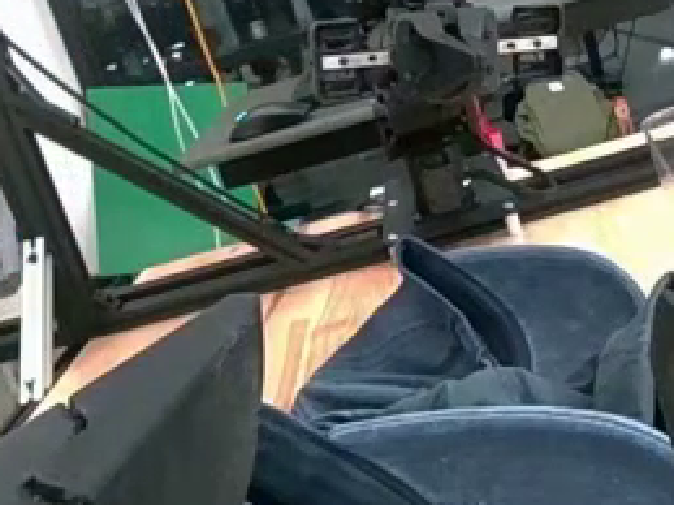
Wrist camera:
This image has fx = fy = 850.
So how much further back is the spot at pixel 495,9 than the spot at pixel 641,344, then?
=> 244 millimeters.
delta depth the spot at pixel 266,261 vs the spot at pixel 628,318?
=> 382 millimeters.
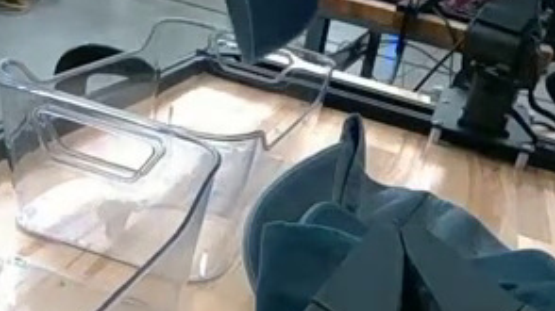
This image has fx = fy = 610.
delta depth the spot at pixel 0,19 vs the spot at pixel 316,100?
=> 2692 millimeters.
